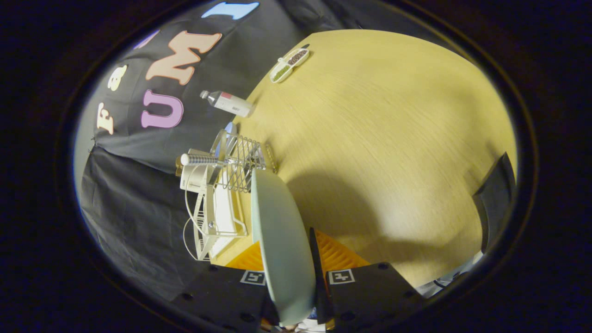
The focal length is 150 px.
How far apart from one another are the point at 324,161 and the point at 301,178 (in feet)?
0.14

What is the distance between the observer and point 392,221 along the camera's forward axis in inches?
4.36

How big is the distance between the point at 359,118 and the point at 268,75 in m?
0.51

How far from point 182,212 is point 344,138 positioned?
106.8 cm

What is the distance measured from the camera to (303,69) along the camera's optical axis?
29.2 centimetres

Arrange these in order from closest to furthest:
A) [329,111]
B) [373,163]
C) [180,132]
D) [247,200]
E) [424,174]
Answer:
[424,174] < [373,163] < [329,111] < [247,200] < [180,132]

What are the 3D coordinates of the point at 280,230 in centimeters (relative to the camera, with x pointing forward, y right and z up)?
(8.4, -1.1, -3.9)

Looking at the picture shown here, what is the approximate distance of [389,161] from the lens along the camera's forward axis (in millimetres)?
128

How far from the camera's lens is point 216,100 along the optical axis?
36.1 cm

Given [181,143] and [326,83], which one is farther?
[181,143]

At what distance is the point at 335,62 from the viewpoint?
0.710 feet

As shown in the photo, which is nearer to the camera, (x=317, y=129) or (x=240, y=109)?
(x=317, y=129)

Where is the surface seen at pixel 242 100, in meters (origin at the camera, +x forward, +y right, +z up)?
(0.408, -0.182, 0.263)

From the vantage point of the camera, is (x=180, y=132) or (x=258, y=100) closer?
(x=258, y=100)

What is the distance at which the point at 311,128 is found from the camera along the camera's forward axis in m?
0.22

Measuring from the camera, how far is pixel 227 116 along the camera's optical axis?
744mm

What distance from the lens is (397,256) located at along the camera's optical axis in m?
0.09

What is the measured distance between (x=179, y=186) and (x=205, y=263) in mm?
645

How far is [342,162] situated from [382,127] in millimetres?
65

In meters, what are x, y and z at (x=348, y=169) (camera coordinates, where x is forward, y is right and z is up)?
(0.160, 0.055, 0.003)

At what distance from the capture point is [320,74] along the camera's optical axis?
9.43 inches

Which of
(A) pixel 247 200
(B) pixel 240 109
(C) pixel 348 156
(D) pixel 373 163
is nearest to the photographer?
(D) pixel 373 163

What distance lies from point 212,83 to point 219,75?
0.06 meters
